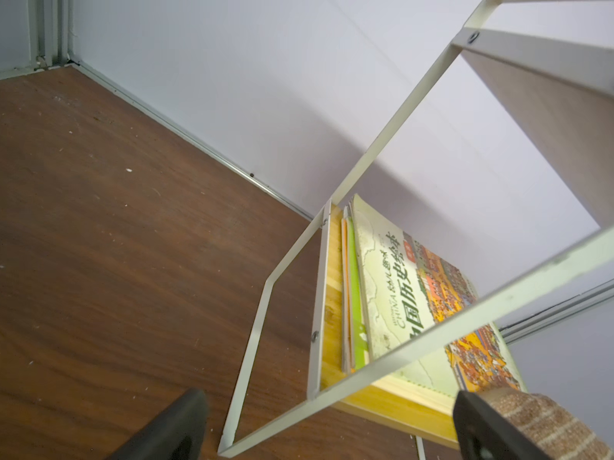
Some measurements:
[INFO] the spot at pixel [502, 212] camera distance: 52.7cm
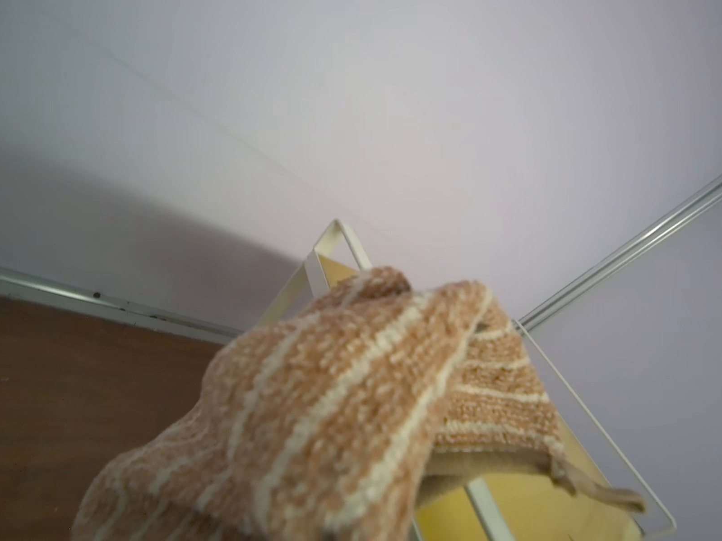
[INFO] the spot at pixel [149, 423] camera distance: 34.9cm
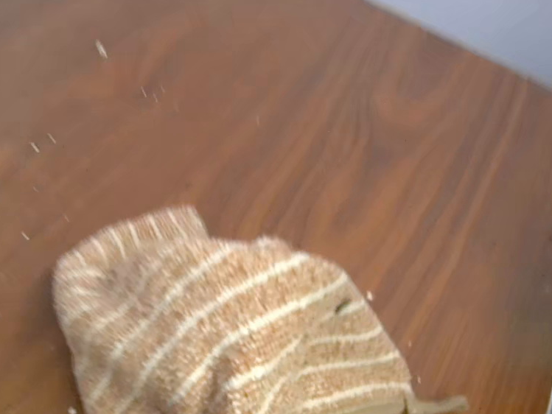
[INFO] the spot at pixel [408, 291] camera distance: 29.5cm
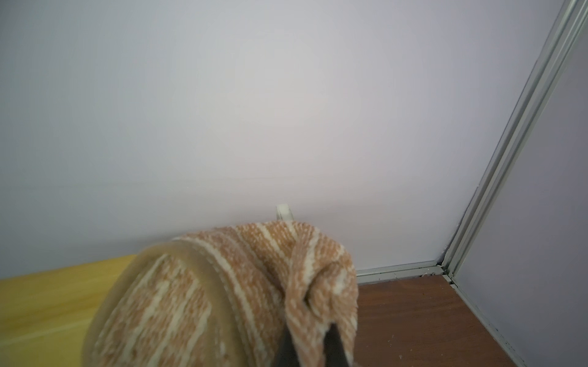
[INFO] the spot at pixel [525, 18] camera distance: 33.8cm
